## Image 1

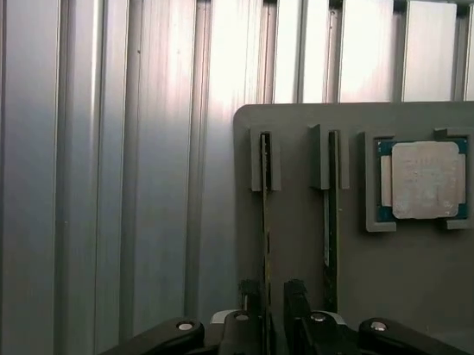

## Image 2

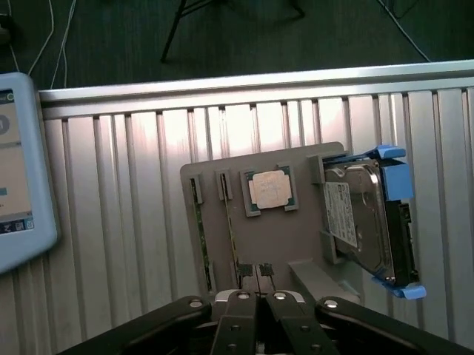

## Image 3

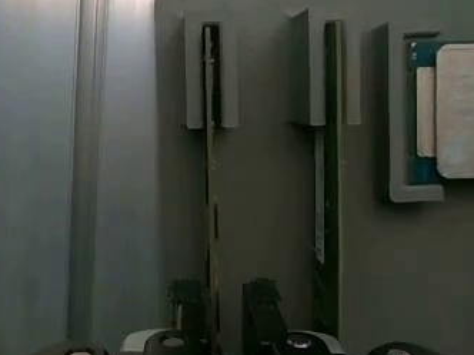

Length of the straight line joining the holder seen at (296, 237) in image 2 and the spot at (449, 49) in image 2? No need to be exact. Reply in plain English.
I'd say 1.36 metres.
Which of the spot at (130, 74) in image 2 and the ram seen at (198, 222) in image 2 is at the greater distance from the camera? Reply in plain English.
The spot at (130, 74) in image 2 is further.
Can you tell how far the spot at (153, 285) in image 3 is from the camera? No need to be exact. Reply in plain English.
Estimated at 0.20 metres.
